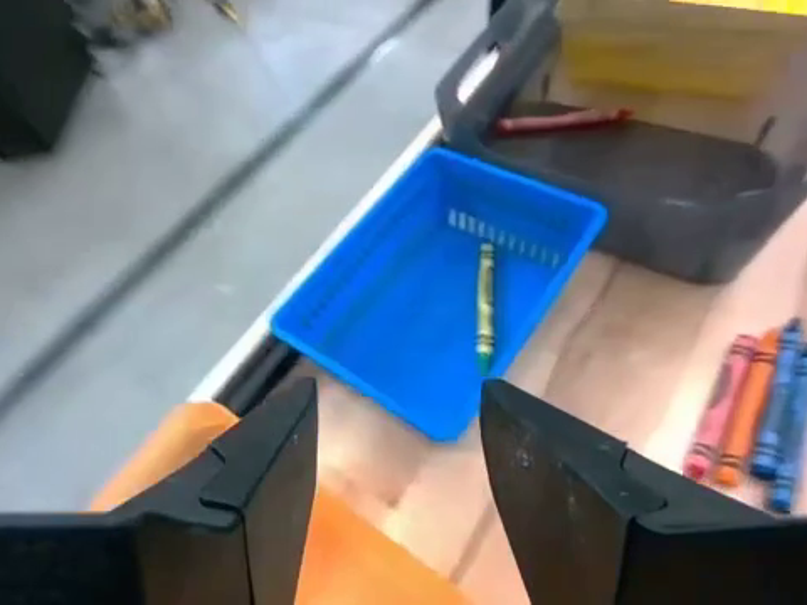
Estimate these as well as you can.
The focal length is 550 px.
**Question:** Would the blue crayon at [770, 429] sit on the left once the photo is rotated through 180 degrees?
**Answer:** yes

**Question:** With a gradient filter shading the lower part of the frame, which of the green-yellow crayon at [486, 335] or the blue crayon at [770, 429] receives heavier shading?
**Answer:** the blue crayon

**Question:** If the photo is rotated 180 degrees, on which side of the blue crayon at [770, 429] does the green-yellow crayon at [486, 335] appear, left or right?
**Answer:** right

